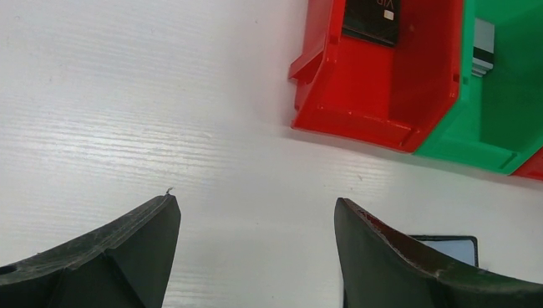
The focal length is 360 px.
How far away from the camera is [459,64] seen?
11.62 inches

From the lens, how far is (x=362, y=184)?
0.344 metres

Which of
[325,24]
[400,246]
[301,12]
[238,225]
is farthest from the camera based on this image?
[301,12]

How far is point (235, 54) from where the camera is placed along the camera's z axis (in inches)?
12.44

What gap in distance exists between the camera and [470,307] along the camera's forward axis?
0.048 meters

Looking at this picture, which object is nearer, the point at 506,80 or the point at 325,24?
the point at 325,24

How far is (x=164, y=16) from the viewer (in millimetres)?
300

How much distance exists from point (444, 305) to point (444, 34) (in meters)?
0.306

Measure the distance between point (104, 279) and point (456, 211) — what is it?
37.6cm

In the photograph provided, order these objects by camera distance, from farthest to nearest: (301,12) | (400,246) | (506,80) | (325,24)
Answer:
1. (506,80)
2. (301,12)
3. (325,24)
4. (400,246)

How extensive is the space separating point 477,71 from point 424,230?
185 millimetres

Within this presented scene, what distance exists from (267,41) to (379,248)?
0.271 metres

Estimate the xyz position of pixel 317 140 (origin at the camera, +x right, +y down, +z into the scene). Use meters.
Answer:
(0.041, -0.012, 0.333)

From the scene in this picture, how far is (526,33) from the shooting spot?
0.374m

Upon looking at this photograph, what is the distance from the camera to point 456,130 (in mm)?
388

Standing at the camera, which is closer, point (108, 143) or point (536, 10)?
point (108, 143)

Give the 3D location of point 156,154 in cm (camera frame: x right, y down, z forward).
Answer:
(-9.1, 0.0, 28.5)

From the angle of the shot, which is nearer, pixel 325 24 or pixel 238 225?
pixel 325 24

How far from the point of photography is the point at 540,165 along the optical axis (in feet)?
1.199

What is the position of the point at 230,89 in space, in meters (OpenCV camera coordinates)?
(-0.035, -0.055, 0.311)

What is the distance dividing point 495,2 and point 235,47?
0.889 ft

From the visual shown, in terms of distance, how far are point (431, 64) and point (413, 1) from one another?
8.2 cm

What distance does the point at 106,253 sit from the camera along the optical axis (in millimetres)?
85
